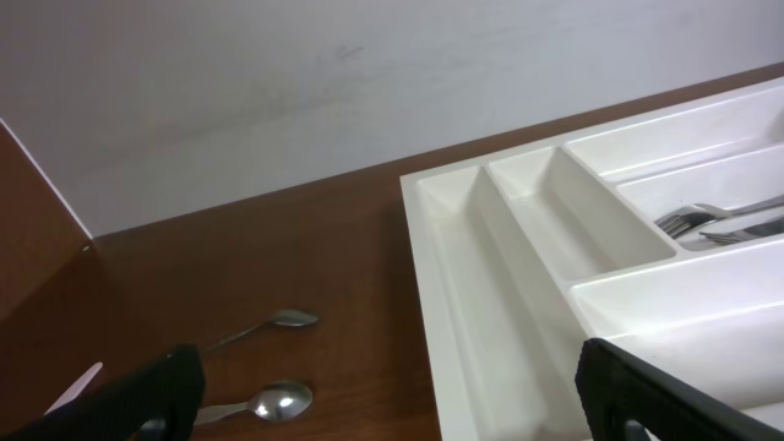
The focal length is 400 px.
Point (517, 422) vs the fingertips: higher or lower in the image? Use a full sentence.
Point (517, 422) is lower in the image.
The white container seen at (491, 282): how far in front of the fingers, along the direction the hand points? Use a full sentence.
Projected onto the approach axis, the distance from the fingertips to the white container seen at (491, 282) comes to 22.3cm.
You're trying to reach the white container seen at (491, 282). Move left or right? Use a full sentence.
Relative to the gripper, the white container seen at (491, 282) is on the right.
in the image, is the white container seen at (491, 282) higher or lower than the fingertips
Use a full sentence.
The white container seen at (491, 282) is higher in the image.
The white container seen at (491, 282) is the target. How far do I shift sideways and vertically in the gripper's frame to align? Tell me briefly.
Go 8.7cm right and 13.2cm down.
